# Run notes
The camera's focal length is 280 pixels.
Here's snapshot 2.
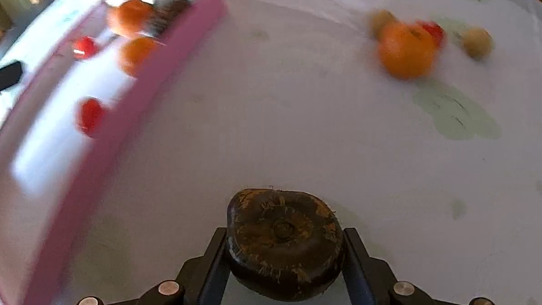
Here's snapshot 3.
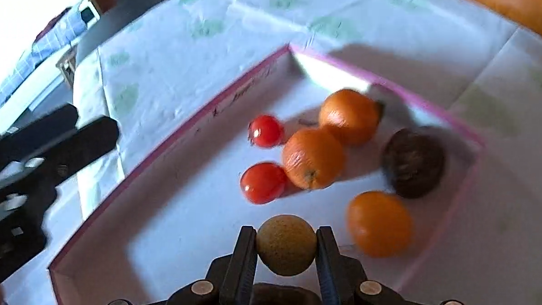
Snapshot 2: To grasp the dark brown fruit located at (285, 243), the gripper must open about 4cm.
